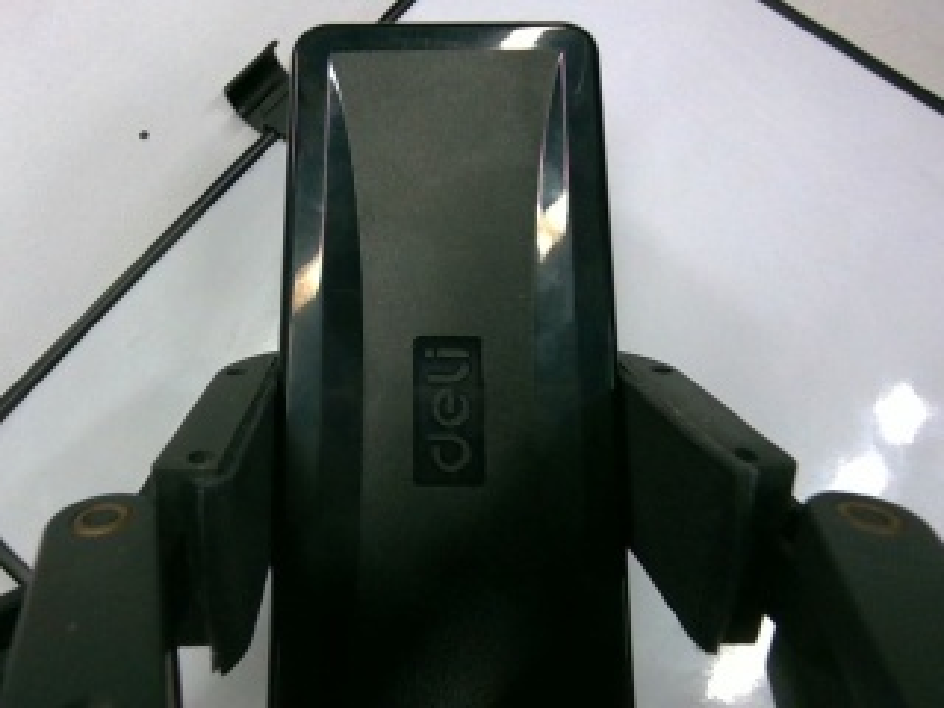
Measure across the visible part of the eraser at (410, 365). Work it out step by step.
Actual size ~ 4.3 cm
Endpoints: (284, 365), (612, 365)
Size in pixels = 612 - 284 = 328 px
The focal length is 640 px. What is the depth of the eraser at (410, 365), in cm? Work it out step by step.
Depth = focal length * actual size / size in pixels = 640 * 4.3 / 328 = 8.4 cm
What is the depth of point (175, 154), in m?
0.149
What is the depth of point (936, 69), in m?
0.160
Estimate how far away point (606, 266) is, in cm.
8.7
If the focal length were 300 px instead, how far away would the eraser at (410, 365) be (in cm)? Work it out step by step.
Depth = focal length * actual size / size in pixels = 300 * 4.3 / 328 = 3.9 cm
